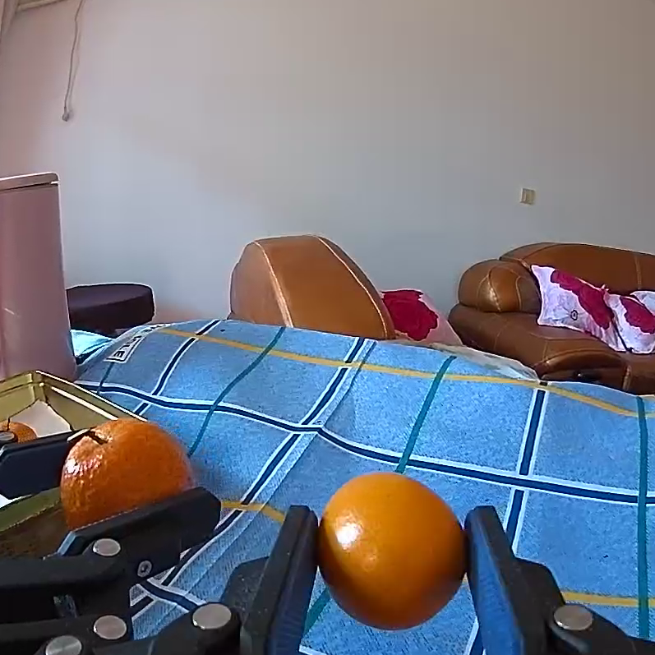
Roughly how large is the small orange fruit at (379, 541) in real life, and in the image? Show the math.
Physical size ≈ 3.6 cm
Edges: (333, 495), (444, 606)
Size in the image = √((444 − 333)² + (606 − 495)²) = 157 px
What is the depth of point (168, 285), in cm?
233.2
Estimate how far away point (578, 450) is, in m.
0.311
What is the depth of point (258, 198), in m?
2.319
